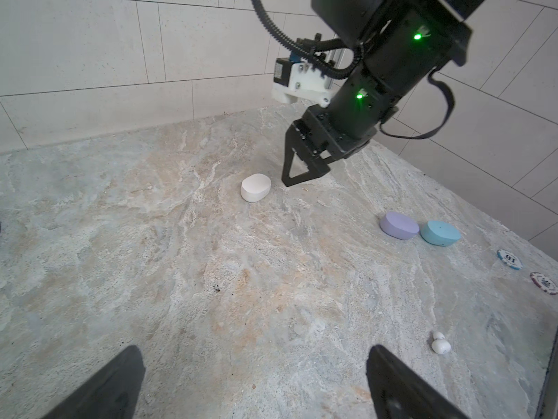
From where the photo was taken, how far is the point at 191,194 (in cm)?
39.2

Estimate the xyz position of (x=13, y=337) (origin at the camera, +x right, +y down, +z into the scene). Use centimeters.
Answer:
(-27.1, 12.0, 20.1)

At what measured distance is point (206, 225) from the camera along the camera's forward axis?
35.6cm

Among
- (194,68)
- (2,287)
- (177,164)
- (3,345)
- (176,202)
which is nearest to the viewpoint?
(3,345)

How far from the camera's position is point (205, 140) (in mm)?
509

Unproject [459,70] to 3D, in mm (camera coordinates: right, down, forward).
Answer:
(400, -291, 594)

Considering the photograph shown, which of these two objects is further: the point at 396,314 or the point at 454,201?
the point at 454,201

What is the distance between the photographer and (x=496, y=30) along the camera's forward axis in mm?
539

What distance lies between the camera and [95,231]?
0.301 meters

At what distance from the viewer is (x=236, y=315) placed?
277 mm

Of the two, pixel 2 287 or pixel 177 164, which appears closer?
pixel 2 287

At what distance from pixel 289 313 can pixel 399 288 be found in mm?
185

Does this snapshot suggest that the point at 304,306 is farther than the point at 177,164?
No

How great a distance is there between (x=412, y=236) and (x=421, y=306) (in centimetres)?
12.1

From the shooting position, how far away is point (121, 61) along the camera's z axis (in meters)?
0.423

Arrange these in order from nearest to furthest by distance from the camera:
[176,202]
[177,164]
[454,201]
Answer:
[176,202], [177,164], [454,201]

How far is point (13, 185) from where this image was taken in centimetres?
31.5

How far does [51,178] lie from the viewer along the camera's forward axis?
340mm

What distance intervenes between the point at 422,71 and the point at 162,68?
47.2 centimetres

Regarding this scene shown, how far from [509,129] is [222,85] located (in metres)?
0.644

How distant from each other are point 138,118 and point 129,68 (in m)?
0.093

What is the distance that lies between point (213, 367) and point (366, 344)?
18.9 centimetres

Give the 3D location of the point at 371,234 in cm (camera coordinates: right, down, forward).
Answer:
(16.2, 4.4, 43.6)
